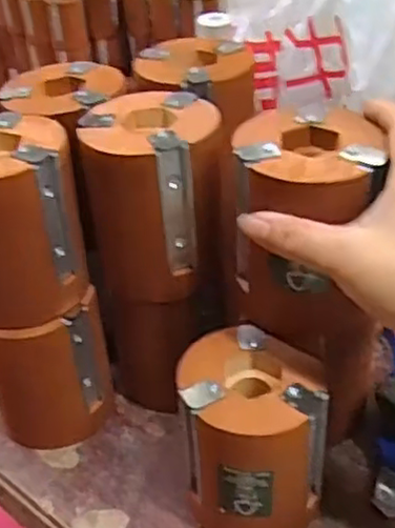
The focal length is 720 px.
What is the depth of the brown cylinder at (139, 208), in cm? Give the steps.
Edge pixels: (149, 91), (149, 302)
Real size ≈ 12.6 cm
Apparent size = 302 − 91 = 211 px
Depth = focal length × real size / apparent size = 720 × 12.6 / 211 = 43.0 cm
